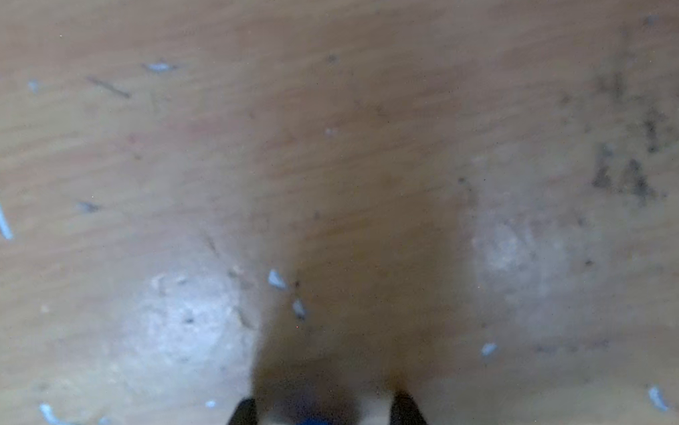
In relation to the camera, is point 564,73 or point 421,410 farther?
point 421,410

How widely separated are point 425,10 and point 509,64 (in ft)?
0.051

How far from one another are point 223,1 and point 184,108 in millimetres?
18

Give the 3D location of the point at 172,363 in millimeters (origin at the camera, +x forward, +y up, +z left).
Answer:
(94, -29, 35)

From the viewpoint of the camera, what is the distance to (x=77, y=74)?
0.072 metres

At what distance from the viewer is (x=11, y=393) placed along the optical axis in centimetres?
9.9

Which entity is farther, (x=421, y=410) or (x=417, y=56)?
(x=421, y=410)

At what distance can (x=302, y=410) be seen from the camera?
0.098 metres

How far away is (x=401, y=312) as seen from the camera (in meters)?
0.088

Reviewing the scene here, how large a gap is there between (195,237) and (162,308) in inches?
0.67

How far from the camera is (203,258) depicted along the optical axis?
0.085 metres

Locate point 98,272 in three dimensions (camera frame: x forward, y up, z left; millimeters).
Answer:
(86, -11, 47)

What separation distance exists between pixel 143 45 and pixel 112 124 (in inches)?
0.56

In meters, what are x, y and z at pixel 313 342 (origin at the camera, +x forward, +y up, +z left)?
(0.091, -0.023, 0.005)

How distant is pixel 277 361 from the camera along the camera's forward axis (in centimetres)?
9.3

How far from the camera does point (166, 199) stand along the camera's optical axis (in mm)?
80

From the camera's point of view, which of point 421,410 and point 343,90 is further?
point 421,410

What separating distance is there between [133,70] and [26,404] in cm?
7.6

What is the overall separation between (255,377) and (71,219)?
46 millimetres

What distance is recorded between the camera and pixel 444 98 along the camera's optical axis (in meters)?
0.072

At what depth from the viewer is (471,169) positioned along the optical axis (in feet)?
0.252
